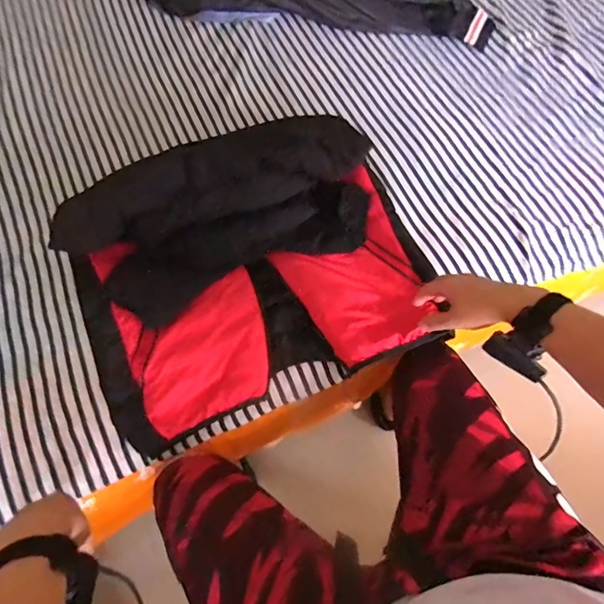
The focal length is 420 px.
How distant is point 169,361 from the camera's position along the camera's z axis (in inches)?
23.23

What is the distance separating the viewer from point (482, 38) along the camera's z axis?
893mm

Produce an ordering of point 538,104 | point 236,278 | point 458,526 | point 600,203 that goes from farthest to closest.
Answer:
point 538,104
point 600,203
point 236,278
point 458,526

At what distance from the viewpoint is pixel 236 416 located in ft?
2.054

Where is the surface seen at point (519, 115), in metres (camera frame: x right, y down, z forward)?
(0.425, -0.365, 0.829)

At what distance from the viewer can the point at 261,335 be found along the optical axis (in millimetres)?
638

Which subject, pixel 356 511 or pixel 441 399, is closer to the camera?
pixel 441 399

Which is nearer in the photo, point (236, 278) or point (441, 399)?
point (441, 399)

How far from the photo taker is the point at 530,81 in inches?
33.71

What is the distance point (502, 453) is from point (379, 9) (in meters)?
0.877

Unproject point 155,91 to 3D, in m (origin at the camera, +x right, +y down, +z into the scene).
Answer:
(-0.303, -0.433, 0.875)

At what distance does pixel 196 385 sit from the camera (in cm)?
58.2

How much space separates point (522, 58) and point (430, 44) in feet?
0.620

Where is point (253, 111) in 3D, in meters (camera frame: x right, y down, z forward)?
(-0.096, -0.379, 0.844)

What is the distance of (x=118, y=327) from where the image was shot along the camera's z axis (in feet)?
2.124

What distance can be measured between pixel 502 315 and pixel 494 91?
60.4 centimetres

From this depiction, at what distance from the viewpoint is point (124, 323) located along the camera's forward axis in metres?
0.649

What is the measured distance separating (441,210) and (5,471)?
30.42 inches

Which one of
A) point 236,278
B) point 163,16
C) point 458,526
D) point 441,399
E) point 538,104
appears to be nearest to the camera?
point 458,526

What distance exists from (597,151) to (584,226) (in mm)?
164

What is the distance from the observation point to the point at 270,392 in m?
0.632

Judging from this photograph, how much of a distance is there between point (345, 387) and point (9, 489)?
1.581 feet
